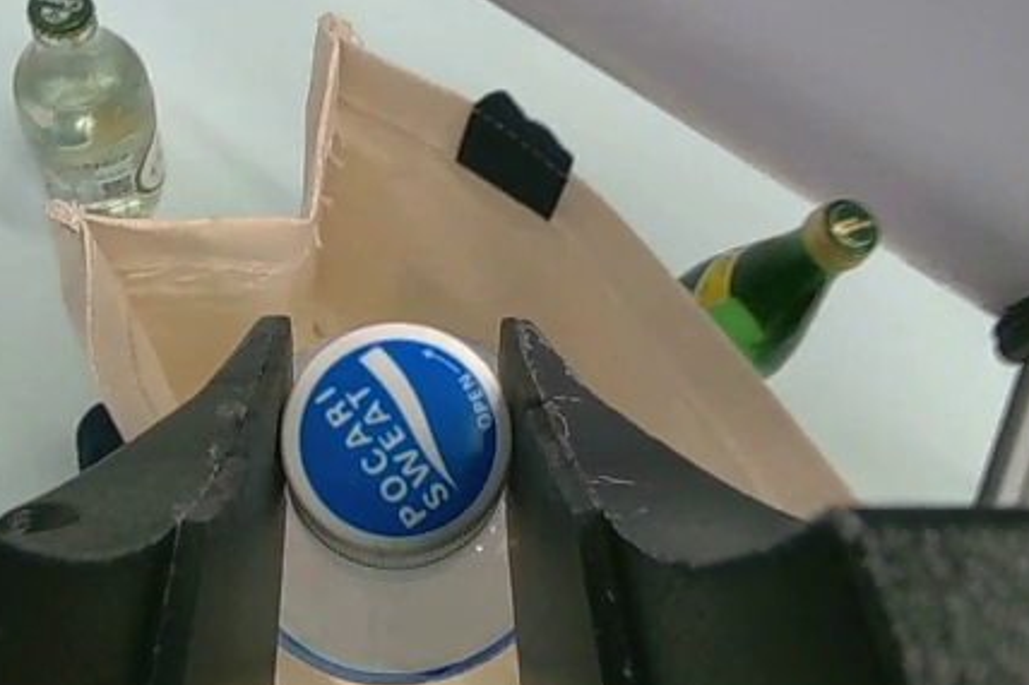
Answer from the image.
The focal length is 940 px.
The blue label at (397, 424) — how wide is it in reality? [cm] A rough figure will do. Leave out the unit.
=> 3
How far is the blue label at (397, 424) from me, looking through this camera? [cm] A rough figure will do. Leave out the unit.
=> 13
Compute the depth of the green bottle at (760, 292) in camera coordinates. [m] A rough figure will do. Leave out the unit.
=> 0.43
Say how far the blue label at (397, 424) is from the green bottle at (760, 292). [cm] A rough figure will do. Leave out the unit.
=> 34
